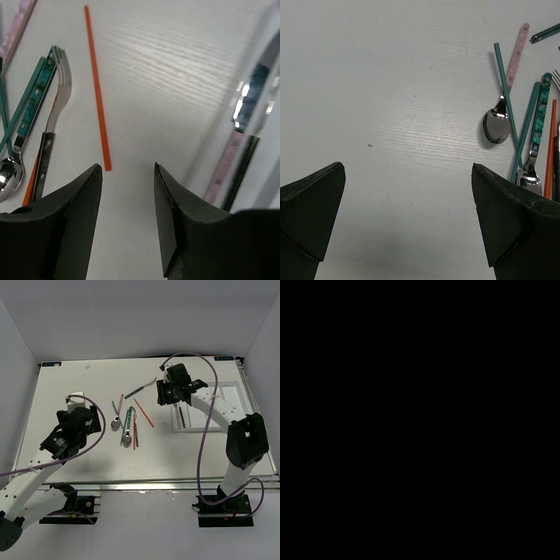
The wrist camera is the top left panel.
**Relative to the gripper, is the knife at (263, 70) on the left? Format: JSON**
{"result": false}

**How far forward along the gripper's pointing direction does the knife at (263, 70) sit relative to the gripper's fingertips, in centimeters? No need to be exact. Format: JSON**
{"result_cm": 12}

